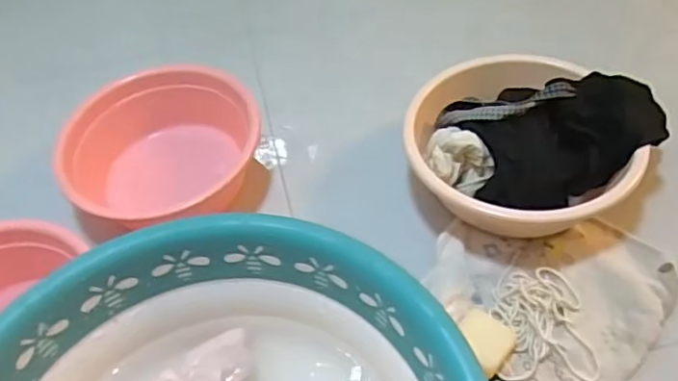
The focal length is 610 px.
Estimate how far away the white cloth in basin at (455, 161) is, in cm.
86.1
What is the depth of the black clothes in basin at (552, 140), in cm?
86.9
